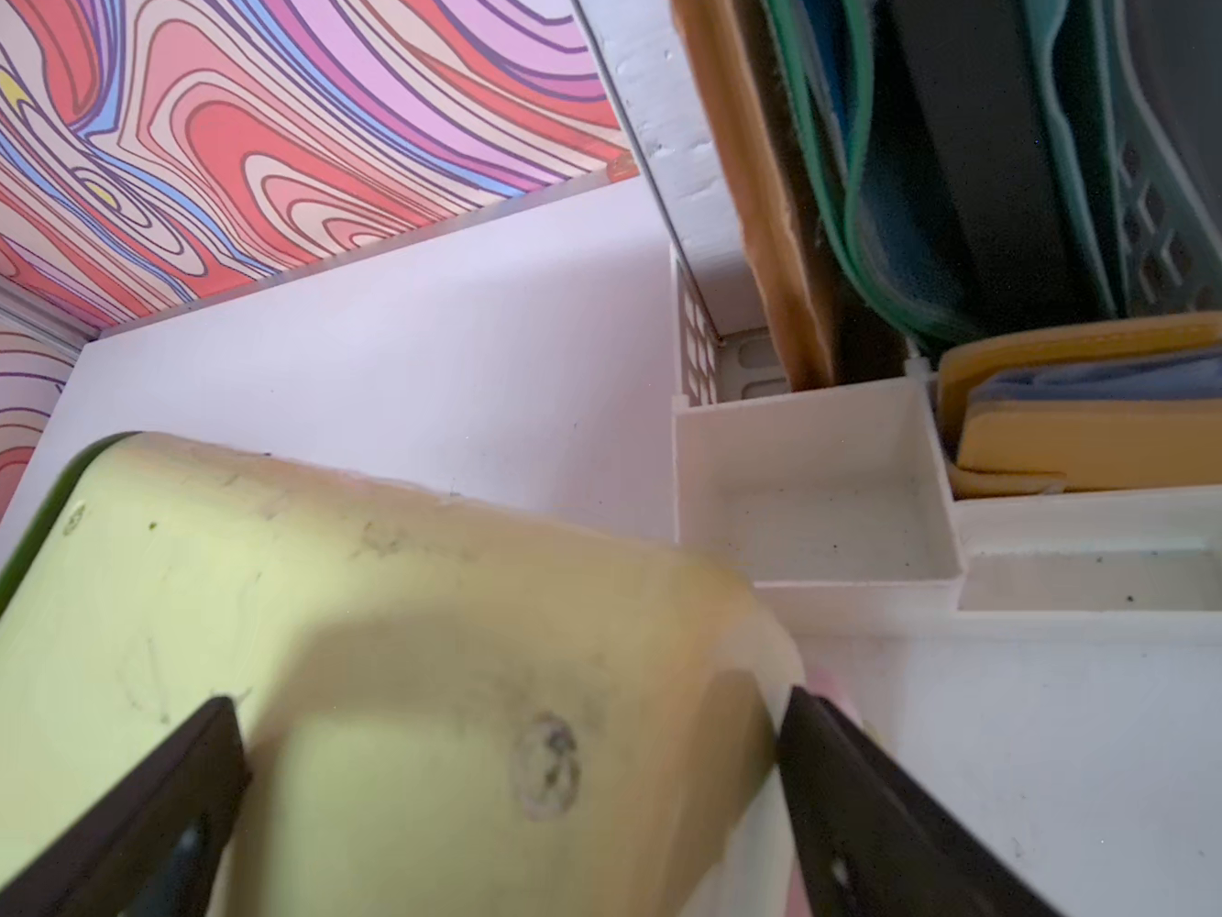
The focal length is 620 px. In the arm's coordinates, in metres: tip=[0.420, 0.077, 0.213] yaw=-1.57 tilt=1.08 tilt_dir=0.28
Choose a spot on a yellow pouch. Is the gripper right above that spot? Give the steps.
Yellow pouch: pixel (1020, 445)
Where the gripper would land: (527, 734)
Gap right in the image ≈ 0.104 m
Gap up in the image ≈ 0.076 m
Image right, in the arm's axes = (cos(yaw), sin(yaw)) = (cos(-1.57), sin(-1.57)) = (0.001, -1.000)
Image up, in the arm's axes = (-sin(yaw), cos(yaw)) = (1.000, 0.001)
Move = gap right × image right + gap up × image up = 0.104 × (0.001, -1.000) + 0.076 × (1.000, 0.001) = (0.076, -0.104) m
Goal = tip + move = (0.420, 0.077) + (0.076, -0.104) = (0.496, -0.027) m
Length of the move = √(0.076² + (-0.104)²) = 0.129 m
Lined up (within 0.02 m)? 0.129 ≥ 0.02, so no
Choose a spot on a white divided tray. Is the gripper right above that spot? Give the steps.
White divided tray: pixel (812, 491)
Where the gripper would land: (527, 734)
Gap right in the image ≈ 0.046 m
Gap up in the image ≈ 0.103 m
Image right, in the arm's axes = (cos(yaw), sin(yaw)) = (cos(-1.57), sin(-1.57)) = (0.001, -1.000)
Image up, in the arm's axes = (-sin(yaw), cos(yaw)) = (1.000, 0.001)
Move = gap right × image right + gap up × image up = 0.046 × (0.001, -1.000) + 0.103 × (1.000, 0.001) = (0.103, -0.046) m
Goal = tip + move = (0.420, 0.077) + (0.103, -0.046) = (0.523, 0.031) m
Length of the move = √(0.103² + (-0.046)²) = 0.113 m
Lined up (within 0.02 m)? 0.113 ≥ 0.02, so no
